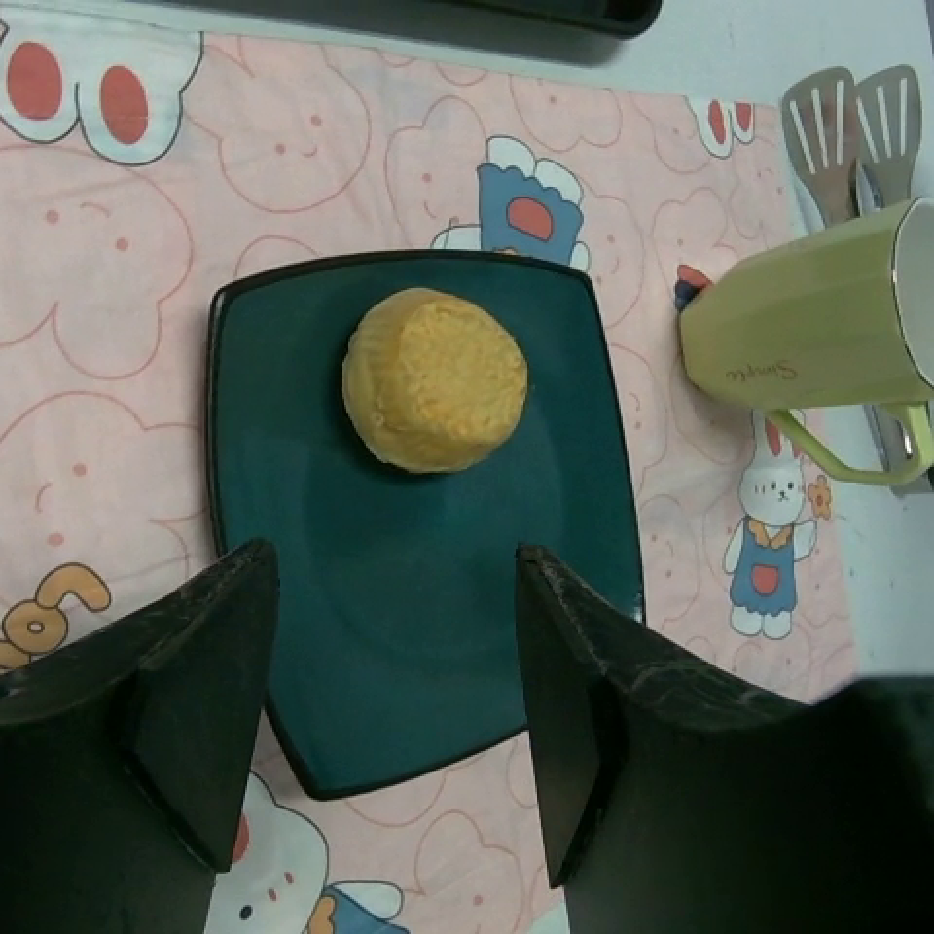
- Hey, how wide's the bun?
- ~6.5 cm
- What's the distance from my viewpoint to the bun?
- ~24.7 cm
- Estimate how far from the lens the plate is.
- ~27.2 cm
